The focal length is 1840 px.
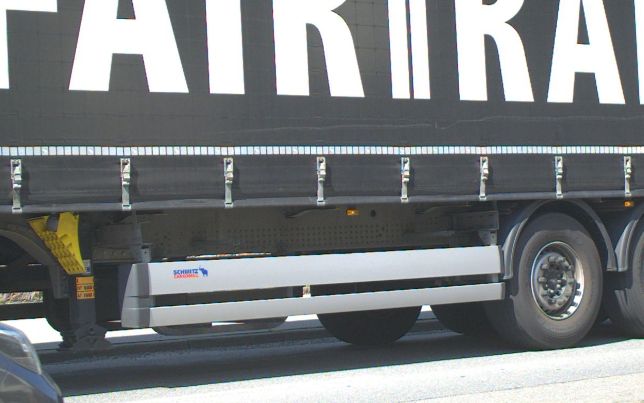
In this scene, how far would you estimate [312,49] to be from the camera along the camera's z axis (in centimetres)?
1237

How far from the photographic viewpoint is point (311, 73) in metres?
12.3

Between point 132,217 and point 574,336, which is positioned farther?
point 574,336

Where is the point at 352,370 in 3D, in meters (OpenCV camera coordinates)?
(0.21, 1.19, 13.02)

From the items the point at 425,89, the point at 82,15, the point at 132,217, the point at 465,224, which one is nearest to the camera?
the point at 82,15

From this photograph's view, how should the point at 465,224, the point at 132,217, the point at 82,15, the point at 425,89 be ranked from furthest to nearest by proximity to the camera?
the point at 465,224 → the point at 425,89 → the point at 132,217 → the point at 82,15

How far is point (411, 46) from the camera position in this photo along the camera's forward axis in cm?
1300

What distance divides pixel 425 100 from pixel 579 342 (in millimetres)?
2343

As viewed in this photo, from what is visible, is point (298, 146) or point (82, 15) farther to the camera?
point (298, 146)

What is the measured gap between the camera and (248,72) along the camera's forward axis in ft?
39.4

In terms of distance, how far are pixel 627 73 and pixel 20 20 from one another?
542 centimetres

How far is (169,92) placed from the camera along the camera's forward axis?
11666 mm

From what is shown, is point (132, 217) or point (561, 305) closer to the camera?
point (132, 217)

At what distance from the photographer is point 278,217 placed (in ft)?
42.3

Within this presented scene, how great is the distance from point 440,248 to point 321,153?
1.93 meters

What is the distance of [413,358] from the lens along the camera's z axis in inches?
549

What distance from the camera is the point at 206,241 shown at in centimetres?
1250

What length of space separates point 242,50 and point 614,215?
13.8 ft

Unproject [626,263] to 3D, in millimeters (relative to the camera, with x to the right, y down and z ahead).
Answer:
(2381, 479, 14358)

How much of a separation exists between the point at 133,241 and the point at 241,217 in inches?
46.1

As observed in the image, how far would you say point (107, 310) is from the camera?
13082 mm

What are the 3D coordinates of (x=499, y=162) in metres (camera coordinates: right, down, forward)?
(1.30, -0.28, 13.47)

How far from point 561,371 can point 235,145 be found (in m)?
2.72
